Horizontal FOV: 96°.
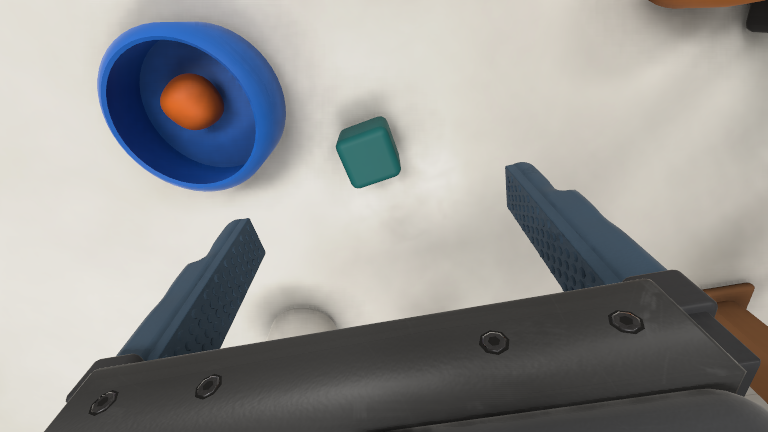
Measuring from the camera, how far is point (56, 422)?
0.06 meters

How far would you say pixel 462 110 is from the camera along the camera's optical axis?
273mm

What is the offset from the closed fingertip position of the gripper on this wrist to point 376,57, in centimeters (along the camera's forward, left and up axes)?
(10.0, 0.3, 11.4)

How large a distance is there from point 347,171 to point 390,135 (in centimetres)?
4.1

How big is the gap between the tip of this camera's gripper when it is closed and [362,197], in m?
0.16

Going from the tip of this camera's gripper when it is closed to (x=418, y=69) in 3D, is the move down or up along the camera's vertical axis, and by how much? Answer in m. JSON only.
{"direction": "up", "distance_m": 0.107}

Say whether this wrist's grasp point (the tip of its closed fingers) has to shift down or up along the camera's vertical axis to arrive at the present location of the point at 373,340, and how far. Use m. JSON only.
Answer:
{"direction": "down", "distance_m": 0.024}

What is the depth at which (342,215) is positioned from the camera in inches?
12.51

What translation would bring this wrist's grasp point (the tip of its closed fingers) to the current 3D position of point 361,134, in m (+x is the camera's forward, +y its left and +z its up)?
(0.091, 0.013, 0.055)

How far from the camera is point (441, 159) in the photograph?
0.29 meters

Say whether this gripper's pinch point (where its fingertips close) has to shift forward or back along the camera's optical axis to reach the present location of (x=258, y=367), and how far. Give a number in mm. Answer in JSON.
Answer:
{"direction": "back", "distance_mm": 90}

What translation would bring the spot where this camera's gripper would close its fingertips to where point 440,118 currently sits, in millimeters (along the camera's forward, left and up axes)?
(123, -48, 75)

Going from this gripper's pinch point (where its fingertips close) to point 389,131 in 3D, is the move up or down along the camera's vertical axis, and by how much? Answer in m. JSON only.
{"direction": "up", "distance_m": 0.061}

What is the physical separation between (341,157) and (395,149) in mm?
41

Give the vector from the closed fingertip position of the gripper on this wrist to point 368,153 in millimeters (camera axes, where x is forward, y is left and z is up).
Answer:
(94, 8, 43)

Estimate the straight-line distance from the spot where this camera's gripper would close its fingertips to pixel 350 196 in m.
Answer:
0.16

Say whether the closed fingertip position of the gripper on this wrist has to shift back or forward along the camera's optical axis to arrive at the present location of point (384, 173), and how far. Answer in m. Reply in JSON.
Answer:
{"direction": "forward", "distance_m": 0.102}

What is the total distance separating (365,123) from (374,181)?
45 mm

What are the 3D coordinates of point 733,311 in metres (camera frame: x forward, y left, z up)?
(0.351, -0.353, -0.097)

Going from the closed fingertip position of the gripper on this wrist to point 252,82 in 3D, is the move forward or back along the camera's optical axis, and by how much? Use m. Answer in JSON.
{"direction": "forward", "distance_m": 0.065}
